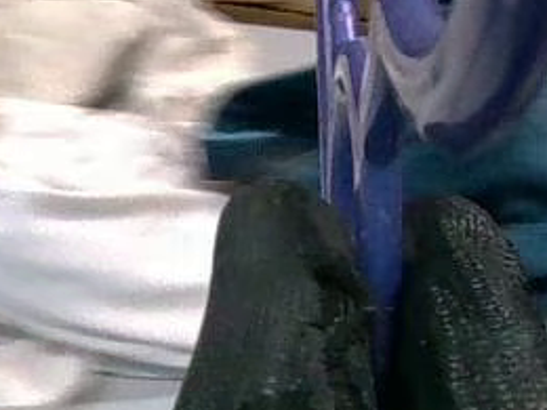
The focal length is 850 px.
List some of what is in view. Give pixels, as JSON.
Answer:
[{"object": "blue hanger", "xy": [352, 68]}]

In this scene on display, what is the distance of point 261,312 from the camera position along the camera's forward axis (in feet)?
0.218

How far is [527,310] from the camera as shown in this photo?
7.0 cm

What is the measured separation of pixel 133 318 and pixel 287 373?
10.49 inches

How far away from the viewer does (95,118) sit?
37.4 cm

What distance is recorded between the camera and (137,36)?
472mm

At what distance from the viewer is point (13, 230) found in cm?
31.4

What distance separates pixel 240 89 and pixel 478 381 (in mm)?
322

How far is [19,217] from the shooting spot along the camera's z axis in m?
0.319

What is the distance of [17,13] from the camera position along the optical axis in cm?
47.9

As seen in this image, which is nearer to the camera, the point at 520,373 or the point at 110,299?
the point at 520,373

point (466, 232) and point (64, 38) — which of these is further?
point (64, 38)

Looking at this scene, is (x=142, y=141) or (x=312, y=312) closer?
(x=312, y=312)

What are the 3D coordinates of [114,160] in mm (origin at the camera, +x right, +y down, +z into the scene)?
(-66, -18, 355)

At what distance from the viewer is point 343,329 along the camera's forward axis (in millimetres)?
66

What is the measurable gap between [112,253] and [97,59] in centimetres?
17.3

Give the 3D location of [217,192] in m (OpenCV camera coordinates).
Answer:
(-0.023, -0.005, 0.366)
